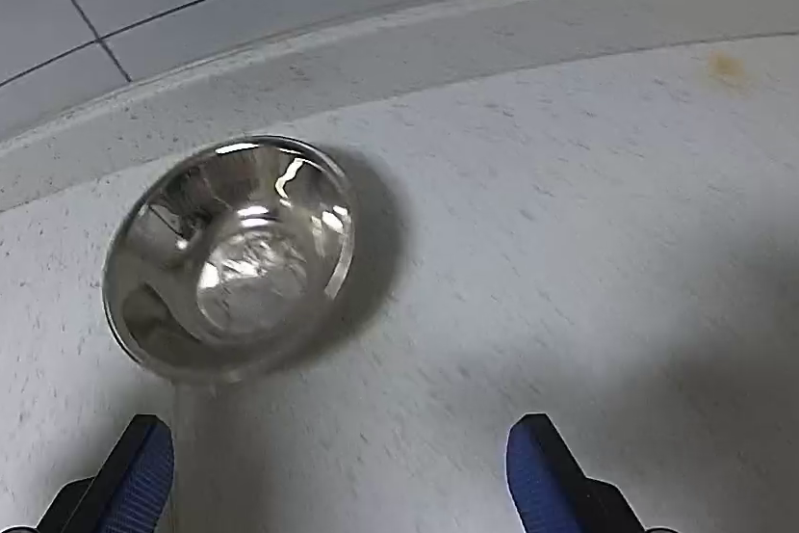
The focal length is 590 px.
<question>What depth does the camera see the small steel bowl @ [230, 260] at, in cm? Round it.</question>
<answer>roughly 30 cm</answer>
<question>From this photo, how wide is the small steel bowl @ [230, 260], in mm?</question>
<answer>roughly 128 mm</answer>
